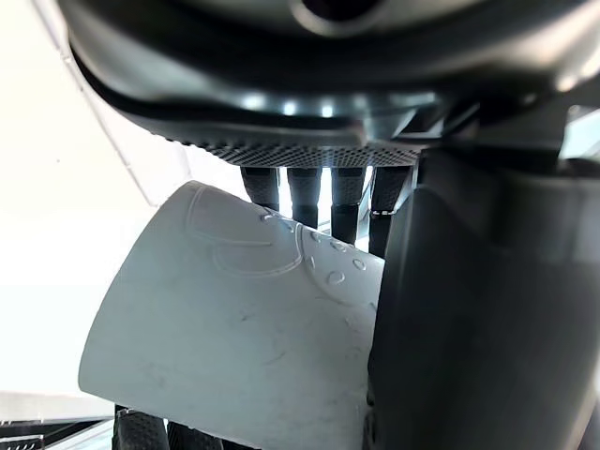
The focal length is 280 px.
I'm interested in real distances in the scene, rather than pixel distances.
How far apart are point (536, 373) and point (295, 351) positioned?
0.046 metres

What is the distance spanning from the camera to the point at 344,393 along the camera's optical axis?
0.067m

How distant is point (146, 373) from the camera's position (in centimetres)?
6.6

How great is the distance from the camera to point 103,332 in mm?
65

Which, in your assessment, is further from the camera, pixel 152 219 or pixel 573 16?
pixel 152 219

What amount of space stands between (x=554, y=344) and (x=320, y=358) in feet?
0.149

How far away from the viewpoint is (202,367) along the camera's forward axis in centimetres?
6.7

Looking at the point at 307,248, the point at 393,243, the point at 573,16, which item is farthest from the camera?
the point at 307,248

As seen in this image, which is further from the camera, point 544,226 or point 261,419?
point 261,419

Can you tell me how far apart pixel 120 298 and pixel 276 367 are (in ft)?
0.131

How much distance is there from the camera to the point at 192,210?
0.077 m

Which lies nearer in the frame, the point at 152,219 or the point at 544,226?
the point at 544,226

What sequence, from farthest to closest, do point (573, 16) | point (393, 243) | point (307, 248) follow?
point (307, 248) → point (393, 243) → point (573, 16)

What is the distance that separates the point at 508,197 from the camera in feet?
0.127

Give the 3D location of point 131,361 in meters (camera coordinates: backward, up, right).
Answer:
(-0.065, -0.028, -0.042)

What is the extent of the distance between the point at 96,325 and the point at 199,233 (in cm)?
3.1

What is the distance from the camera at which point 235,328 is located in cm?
6.8

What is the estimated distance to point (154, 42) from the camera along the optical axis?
4.2 centimetres

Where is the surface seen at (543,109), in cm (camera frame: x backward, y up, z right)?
(-4.3, 2.0, 3.6)

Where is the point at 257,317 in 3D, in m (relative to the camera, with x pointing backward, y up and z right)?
(-0.069, -0.019, -0.013)

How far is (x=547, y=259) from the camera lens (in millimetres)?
39

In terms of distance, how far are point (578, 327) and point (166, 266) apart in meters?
0.080

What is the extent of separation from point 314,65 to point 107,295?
6.6 centimetres
